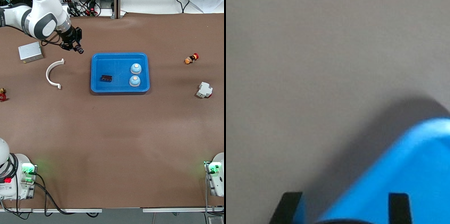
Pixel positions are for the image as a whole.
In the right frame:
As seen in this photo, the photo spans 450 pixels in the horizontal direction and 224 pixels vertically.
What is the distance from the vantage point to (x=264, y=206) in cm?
33.8

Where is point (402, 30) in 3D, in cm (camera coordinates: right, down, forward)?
(4.7, -5.9, 31.0)

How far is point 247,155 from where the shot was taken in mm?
325

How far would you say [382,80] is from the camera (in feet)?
1.049

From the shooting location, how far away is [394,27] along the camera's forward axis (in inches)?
12.18

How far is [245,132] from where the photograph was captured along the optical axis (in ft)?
1.048

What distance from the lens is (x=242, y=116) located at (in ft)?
1.037

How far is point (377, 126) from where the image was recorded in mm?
330

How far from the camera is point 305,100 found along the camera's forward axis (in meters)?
0.318

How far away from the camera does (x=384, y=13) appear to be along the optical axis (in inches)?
12.03
